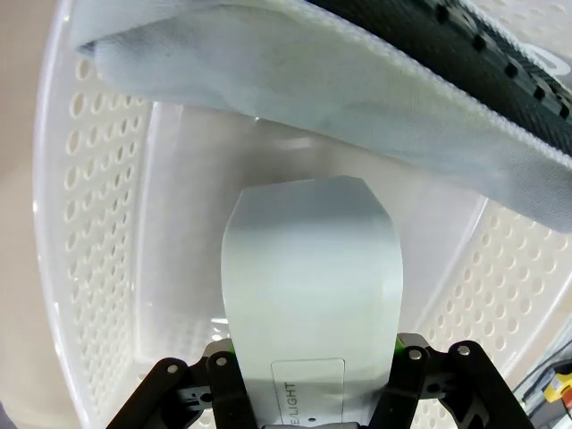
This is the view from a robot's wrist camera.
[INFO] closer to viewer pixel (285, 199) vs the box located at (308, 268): box located at (308, 268)
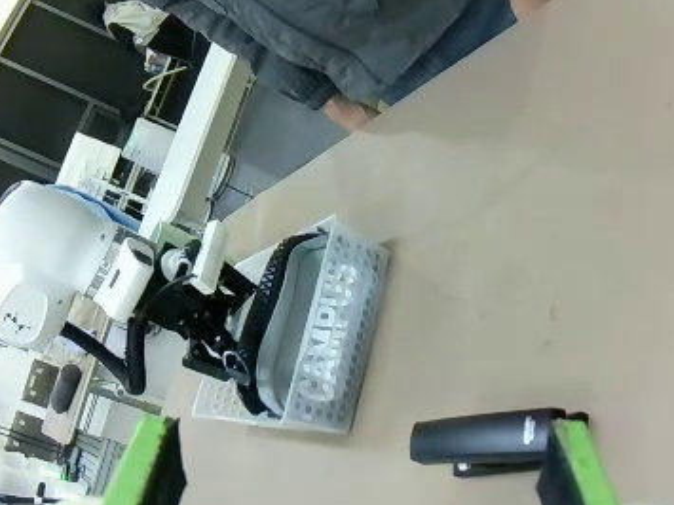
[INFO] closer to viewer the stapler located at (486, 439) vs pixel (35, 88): stapler located at (486, 439)
